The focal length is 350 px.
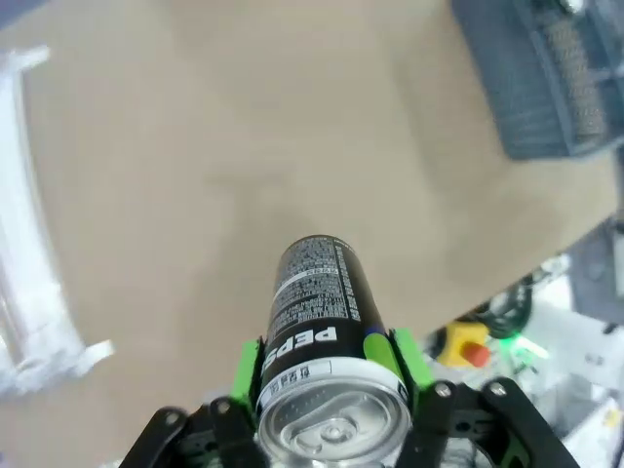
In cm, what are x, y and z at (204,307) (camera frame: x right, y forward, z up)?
(-12.6, 37.1, -6.0)

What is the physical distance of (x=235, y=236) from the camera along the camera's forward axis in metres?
0.373

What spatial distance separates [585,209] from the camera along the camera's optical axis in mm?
519

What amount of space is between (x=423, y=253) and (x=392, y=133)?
0.155 metres

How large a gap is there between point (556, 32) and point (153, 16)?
0.549m

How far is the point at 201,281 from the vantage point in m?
0.368

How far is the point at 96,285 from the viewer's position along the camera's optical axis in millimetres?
336

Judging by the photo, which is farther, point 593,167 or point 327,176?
point 593,167

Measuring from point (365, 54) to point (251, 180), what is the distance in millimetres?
215

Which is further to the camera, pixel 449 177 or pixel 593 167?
pixel 593 167

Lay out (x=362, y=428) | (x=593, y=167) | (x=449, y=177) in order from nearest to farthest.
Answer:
1. (x=362, y=428)
2. (x=449, y=177)
3. (x=593, y=167)

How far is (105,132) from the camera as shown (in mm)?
323

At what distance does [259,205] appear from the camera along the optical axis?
0.376 m

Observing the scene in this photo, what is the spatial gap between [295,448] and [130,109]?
37.2 centimetres

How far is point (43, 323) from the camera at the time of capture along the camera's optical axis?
31.4 cm

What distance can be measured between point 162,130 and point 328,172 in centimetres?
19.2

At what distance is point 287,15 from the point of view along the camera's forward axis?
360 mm

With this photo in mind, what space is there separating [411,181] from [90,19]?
46.0 centimetres

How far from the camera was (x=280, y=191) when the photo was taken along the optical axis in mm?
380

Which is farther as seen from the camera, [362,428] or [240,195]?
[240,195]

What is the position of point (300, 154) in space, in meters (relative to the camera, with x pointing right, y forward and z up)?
(-0.020, 0.382, 0.110)

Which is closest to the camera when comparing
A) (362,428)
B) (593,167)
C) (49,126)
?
(362,428)

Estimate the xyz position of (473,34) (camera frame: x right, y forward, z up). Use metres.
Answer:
(0.222, 0.406, 0.314)
